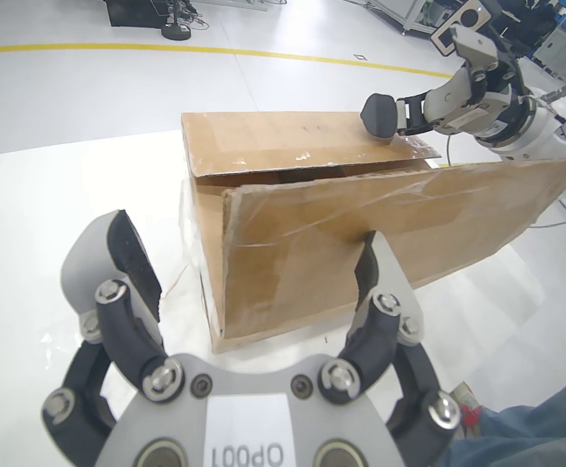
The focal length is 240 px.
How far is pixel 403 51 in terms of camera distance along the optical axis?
302.4 cm

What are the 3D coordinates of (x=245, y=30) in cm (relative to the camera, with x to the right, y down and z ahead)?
(-36.7, -205.9, 223.4)

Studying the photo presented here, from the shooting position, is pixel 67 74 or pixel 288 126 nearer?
pixel 288 126

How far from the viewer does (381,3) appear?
140.08 inches

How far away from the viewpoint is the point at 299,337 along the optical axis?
33.7 centimetres

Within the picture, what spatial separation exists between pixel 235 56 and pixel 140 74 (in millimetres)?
849

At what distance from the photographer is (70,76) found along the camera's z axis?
1.319m

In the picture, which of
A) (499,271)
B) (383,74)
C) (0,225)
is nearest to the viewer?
(0,225)

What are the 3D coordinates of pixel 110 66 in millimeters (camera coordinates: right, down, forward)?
(-1223, -1191, 1464)

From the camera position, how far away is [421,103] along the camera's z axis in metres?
0.289

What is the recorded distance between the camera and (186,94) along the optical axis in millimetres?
1513

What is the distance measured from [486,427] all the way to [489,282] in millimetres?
747

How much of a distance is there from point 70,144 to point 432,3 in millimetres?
5034

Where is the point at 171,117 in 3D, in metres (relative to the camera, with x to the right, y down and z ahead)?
(-0.690, -0.721, 1.377)

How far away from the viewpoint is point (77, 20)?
1658mm

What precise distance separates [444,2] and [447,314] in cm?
510.2

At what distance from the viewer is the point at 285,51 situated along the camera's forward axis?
219.3 cm

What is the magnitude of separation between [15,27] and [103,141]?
8.572ft

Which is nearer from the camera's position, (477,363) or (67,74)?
(477,363)

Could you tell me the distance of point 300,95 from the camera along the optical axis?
185.7 cm

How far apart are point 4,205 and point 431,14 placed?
5166mm

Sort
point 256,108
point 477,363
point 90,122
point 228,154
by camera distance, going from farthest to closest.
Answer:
point 256,108 → point 90,122 → point 477,363 → point 228,154

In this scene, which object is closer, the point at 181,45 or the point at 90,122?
the point at 90,122
